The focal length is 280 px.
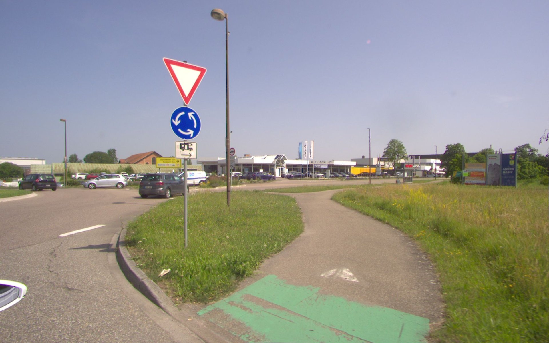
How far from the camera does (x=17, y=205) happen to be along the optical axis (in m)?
11.4

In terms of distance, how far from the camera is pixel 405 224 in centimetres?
833

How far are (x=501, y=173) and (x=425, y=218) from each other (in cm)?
3311

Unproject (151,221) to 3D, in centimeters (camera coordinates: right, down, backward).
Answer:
(-302, 105, -685)

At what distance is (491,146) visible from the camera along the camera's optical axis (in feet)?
215

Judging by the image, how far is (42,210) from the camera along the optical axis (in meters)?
10.4

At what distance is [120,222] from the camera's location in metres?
8.65

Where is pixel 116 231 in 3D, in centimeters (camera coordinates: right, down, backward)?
(-420, 139, -746)

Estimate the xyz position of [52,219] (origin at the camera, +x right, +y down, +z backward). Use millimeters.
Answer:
(-6931, 1285, -8741)

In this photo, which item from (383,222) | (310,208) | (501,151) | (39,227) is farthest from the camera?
(501,151)

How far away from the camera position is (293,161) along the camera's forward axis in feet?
260

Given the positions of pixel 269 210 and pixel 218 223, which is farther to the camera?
pixel 269 210

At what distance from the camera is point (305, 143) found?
60288 millimetres

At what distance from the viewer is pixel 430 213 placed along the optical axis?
9368 mm

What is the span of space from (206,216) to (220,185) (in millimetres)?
23779

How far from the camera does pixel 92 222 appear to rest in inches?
335

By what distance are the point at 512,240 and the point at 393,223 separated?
3.51 metres

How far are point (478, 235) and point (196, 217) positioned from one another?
21.9 ft

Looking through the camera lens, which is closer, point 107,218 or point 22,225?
point 22,225

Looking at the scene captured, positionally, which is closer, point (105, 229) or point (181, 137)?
point (181, 137)

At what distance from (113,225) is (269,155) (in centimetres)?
7076

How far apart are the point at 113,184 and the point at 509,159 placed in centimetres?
4490

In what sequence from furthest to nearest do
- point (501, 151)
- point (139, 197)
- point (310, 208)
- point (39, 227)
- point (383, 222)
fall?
point (501, 151)
point (139, 197)
point (310, 208)
point (383, 222)
point (39, 227)
